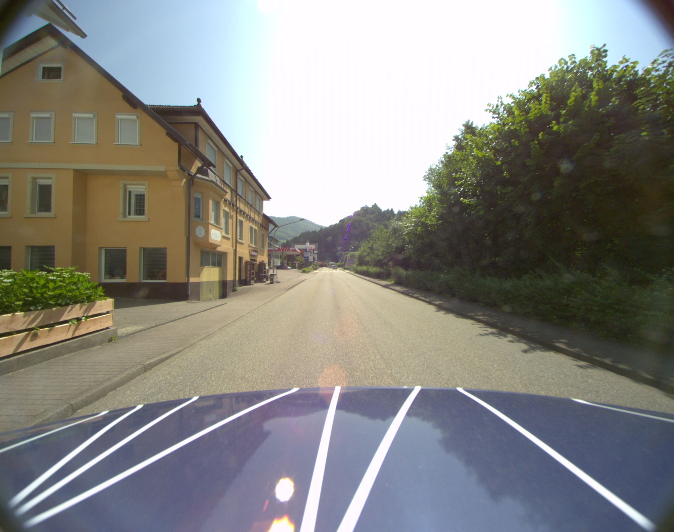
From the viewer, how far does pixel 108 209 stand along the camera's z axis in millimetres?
10467

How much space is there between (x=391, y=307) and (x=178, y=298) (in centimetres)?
933

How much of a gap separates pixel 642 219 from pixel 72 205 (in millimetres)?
20451

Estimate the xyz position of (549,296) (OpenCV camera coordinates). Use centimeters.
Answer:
(550, 71, 616)

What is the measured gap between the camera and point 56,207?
9792 mm

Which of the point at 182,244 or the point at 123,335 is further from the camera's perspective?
the point at 182,244

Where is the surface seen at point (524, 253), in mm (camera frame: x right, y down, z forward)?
(8102, -664, 10306)

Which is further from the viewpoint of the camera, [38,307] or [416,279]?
[416,279]

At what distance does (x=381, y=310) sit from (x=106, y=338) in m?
7.68

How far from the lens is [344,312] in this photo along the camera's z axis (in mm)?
8467

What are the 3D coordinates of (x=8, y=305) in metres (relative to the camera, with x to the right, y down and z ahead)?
(-4.68, 0.53, 3.36)

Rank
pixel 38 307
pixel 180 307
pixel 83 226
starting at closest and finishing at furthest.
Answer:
pixel 38 307, pixel 180 307, pixel 83 226

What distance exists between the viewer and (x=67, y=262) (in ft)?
32.2

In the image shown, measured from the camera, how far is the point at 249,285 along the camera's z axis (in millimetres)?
18421

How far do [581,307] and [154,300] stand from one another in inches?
575

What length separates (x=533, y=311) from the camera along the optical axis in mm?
6496

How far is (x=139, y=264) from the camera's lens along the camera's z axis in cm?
1060

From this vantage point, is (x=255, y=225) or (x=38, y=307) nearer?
(x=38, y=307)

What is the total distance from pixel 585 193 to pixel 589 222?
4.22 feet

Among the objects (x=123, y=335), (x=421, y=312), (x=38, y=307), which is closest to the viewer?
(x=38, y=307)

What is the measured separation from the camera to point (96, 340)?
447 cm

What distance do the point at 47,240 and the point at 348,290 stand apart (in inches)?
561

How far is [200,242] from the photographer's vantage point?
1146cm
